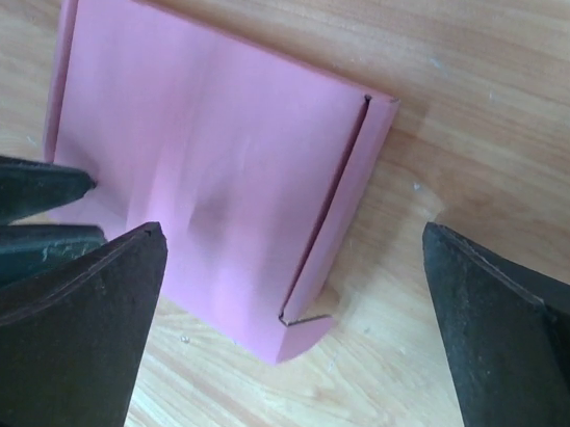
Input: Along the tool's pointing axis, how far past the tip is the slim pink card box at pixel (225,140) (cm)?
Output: about 2.4 cm
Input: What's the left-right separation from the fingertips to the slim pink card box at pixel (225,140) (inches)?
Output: 0.7 in to the left
